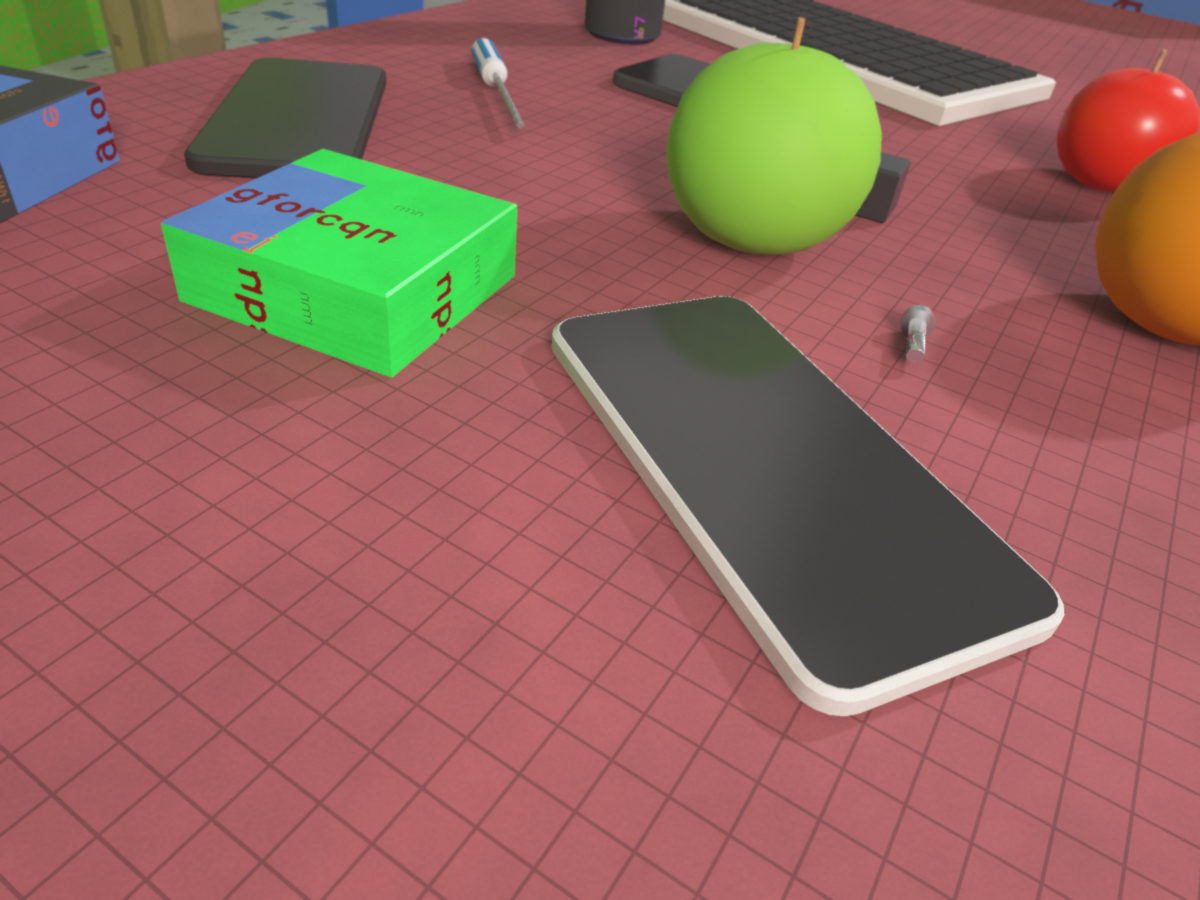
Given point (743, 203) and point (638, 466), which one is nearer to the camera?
point (638, 466)

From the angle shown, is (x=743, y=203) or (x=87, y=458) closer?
(x=87, y=458)

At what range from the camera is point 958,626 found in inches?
7.51

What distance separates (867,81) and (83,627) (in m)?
0.509

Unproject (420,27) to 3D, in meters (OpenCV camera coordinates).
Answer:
(-0.117, -0.275, 0.557)

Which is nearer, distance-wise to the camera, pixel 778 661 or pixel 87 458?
pixel 778 661

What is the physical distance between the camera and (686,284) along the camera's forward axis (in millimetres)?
320

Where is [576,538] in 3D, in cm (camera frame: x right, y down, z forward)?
(-0.6, 2.2, 21.2)

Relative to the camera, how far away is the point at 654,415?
24.1 cm

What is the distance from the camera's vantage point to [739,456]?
23.0 cm

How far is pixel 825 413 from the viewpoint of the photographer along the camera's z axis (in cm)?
25.0

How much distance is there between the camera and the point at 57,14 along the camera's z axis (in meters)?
2.949

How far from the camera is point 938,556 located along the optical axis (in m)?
0.208

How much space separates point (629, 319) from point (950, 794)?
168 millimetres

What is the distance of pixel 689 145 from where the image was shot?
0.311m

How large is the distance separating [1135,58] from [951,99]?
32.4 centimetres

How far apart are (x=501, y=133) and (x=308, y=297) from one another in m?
0.209
